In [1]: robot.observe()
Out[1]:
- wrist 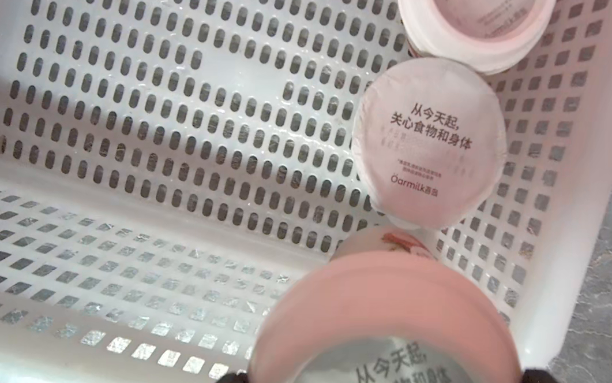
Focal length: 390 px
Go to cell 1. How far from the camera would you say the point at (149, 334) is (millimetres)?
187 mm
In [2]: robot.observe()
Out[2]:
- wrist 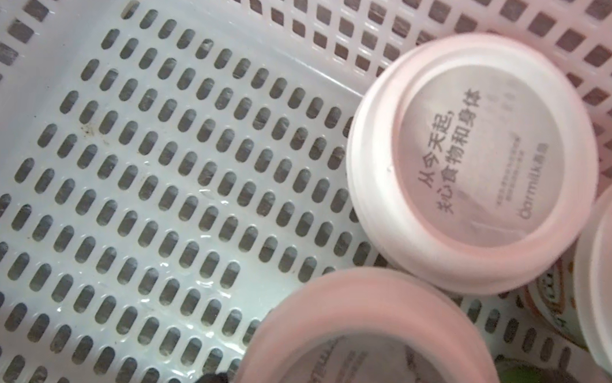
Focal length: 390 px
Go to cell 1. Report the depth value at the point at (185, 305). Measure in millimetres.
207 mm
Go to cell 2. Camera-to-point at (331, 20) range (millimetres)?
158 mm
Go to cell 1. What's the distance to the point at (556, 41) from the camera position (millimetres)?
163 mm
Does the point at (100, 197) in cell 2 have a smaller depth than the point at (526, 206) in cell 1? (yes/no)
no
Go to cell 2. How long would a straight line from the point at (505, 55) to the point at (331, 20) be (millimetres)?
78 mm
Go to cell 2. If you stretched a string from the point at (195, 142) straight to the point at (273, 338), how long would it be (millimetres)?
112 mm
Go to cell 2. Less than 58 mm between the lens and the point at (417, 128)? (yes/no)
no
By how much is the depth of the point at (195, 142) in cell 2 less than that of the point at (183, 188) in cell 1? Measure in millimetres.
73 mm
